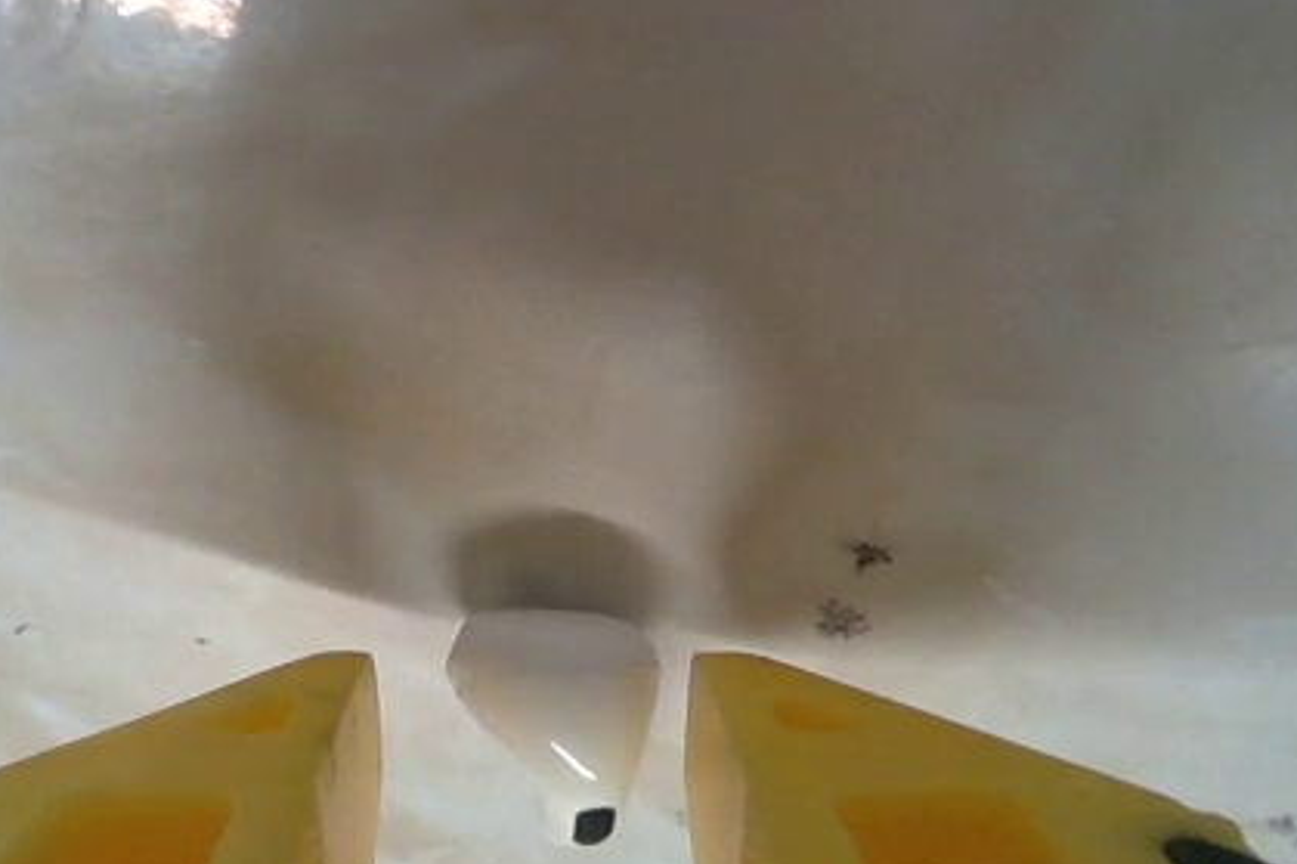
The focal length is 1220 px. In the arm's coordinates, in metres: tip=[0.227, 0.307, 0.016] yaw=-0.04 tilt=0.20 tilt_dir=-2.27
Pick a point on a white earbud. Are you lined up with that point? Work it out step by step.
White earbud: pixel (558, 685)
Going straight down, the gripper lands at: (535, 708)
Error right in the picture ≈ 0.002 m
Error up in the picture ≈ 0.001 m
Picture right, in the arm's axes = (cos(yaw), sin(yaw)) = (cos(-0.04), sin(-0.04)) = (0.999, -0.040)
Picture up, in the arm's axes = (-sin(yaw), cos(yaw)) = (0.040, 0.999)
Move = error right · picture right + error up · picture up = 0.002 · (0.999, -0.040) + 0.001 · (0.040, 0.999) = (0.002, 0.001) m
Goal = tip + move = (0.227, 0.307) + (0.002, 0.001) = (0.229, 0.308) m
Distance to move = √(0.002² + 0.001²) = 0.002 m
Lined up (within 0.02 m)? 0.002 < 0.02, so yes
